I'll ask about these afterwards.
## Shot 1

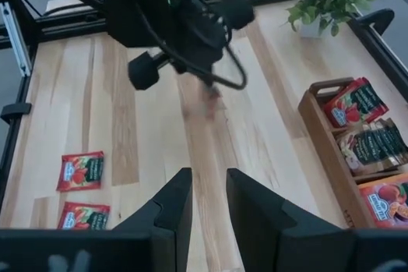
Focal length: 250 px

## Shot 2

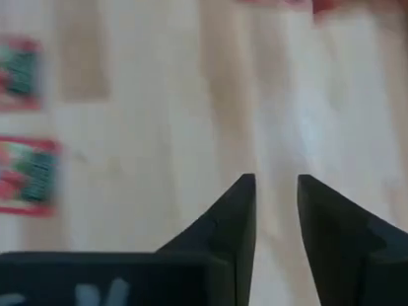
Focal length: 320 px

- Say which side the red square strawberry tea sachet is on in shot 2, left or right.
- Left.
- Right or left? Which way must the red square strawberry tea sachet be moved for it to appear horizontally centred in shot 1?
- Left.
